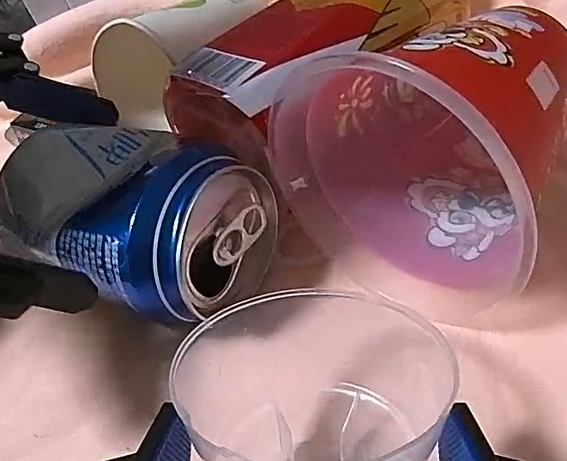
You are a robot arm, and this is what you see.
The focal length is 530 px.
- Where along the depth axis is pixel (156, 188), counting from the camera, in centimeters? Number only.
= 16.7
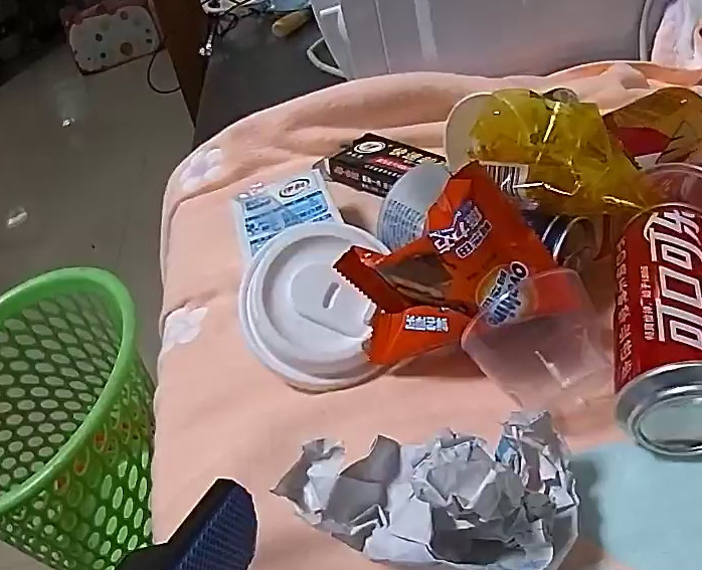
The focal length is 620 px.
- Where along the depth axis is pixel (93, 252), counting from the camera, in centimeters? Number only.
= 207.0
